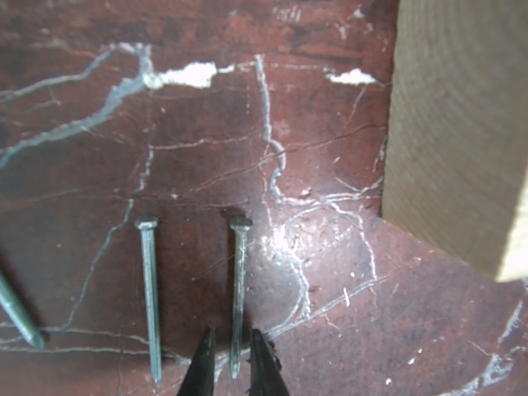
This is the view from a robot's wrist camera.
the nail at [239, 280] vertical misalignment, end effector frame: Up 2.4 cm.
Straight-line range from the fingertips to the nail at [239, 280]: 2.5 cm.
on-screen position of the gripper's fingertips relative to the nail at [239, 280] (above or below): Below.
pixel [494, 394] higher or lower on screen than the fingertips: Lower.
